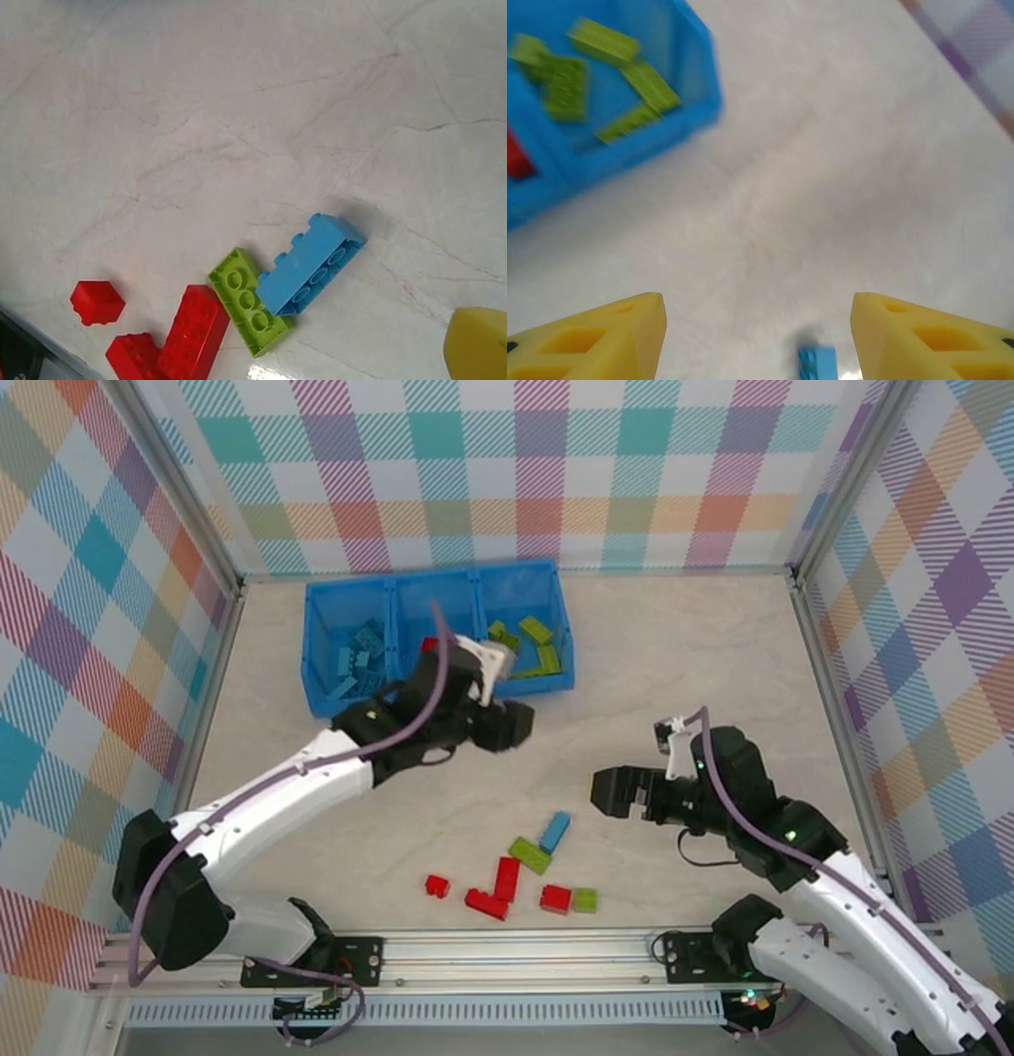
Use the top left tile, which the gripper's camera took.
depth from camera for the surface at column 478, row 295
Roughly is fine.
24 cm, roughly.

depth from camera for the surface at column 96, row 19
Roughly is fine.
48 cm, roughly.

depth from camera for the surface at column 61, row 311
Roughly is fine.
43 cm, roughly.

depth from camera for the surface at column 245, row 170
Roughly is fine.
33 cm, roughly.

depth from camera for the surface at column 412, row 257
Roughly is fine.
26 cm, roughly.

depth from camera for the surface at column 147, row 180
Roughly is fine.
39 cm, roughly.

